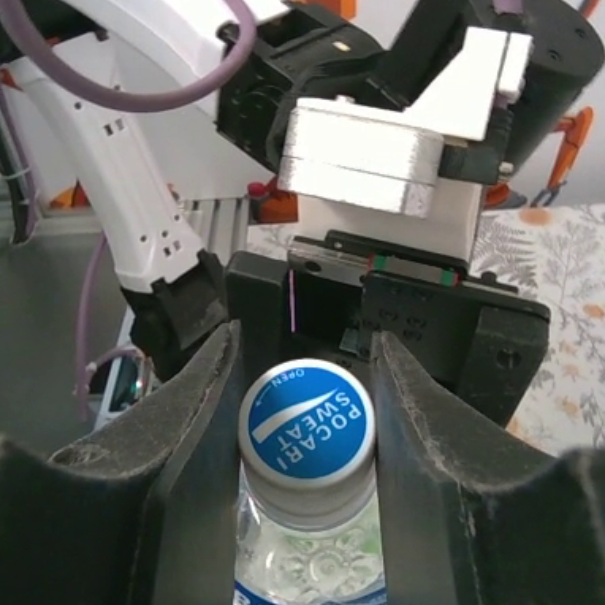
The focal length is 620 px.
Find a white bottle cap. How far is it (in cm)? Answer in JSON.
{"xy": [308, 425], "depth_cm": 12.3}
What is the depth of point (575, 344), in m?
0.64
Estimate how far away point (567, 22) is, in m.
0.23
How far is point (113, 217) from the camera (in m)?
0.48
